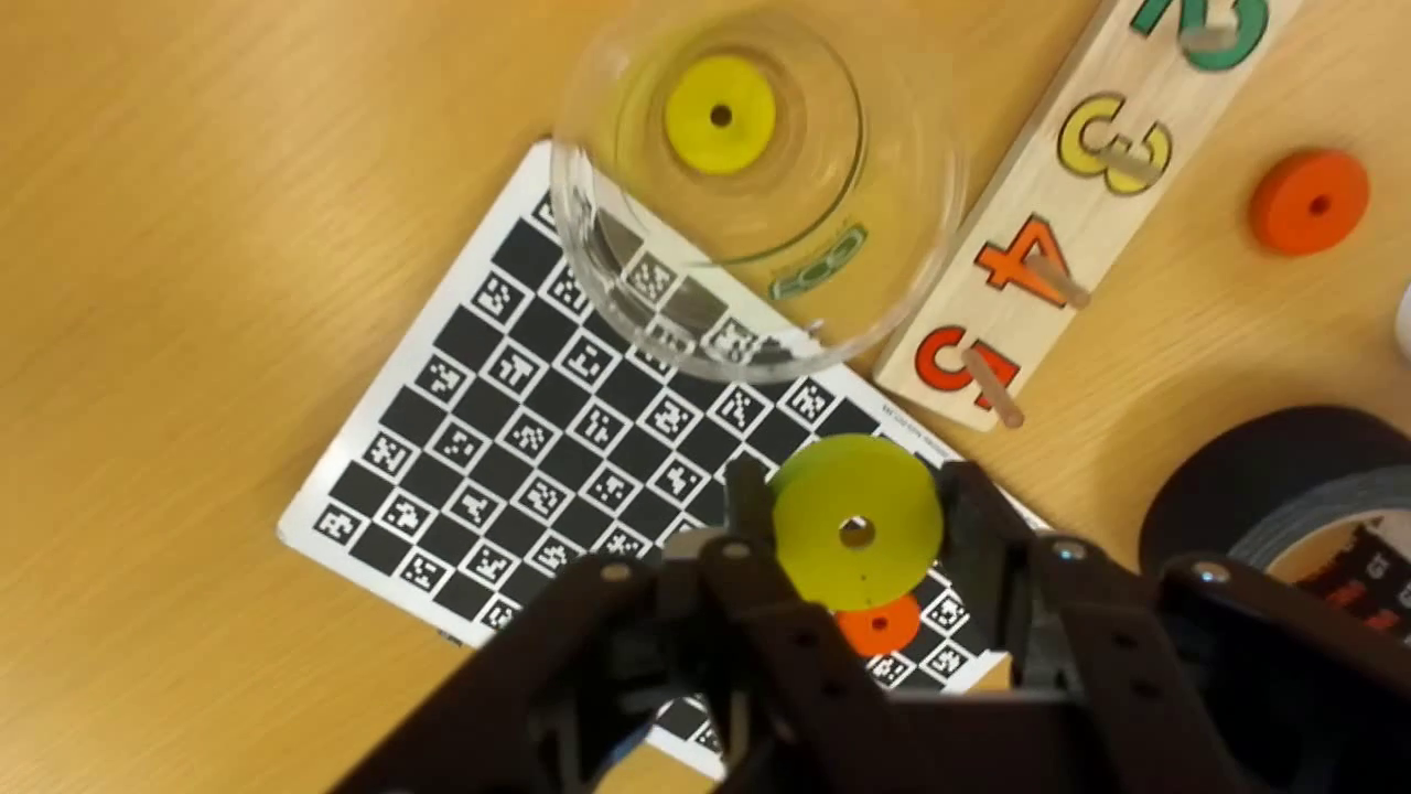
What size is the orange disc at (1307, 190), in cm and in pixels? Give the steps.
Actual size: about 3.7 cm
Opposite edges: (1301, 152), (1318, 251)
Size in pixels = sqrt((1318 - 1301)^2 + (251 - 152)^2) = 100 px
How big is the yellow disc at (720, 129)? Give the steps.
Actual size: about 3.8 cm
Opposite edges: (720, 55), (720, 174)
Size in pixels = 174 - 55 = 119 px
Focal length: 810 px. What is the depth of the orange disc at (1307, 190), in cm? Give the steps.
Distance = focal length * actual size / size in pixels = 810 * 3.7 / 100 = 30.0 cm
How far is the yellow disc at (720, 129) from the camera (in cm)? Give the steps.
Distance = focal length * actual size / size in pixels = 810 * 3.8 / 119 = 25.9 cm
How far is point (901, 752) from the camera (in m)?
0.076
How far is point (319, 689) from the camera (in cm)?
39.9
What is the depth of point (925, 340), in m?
0.307
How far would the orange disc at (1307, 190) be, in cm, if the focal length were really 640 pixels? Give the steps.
Distance = focal length * actual size / size in pixels = 640 * 3.7 / 100 = 23.7 cm
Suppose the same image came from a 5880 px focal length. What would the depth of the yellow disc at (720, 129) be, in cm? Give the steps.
Distance = focal length * actual size / size in pixels = 5880 * 3.8 / 119 = 187.8 cm
